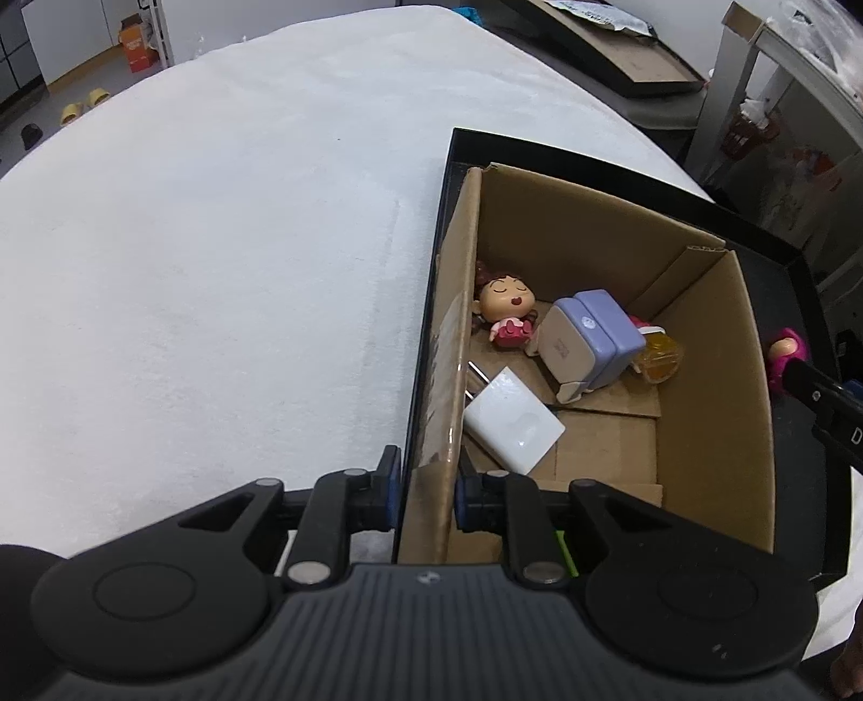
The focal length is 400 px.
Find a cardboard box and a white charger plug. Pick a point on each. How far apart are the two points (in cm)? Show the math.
Cardboard box: at (693, 437), depth: about 18.1 cm
White charger plug: at (505, 417), depth: about 18.6 cm
Offset in the image plane: about 11.0 cm
Depth offset = 18.6 - 18.1 = 0.5 cm
Distance = sqrt(offset in the image plane^2 + depth offset^2) = sqrt(11.0^2 + 0.5^2) = 11.0 cm
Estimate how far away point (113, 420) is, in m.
0.182
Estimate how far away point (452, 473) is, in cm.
10.7
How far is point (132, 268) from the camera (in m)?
0.225
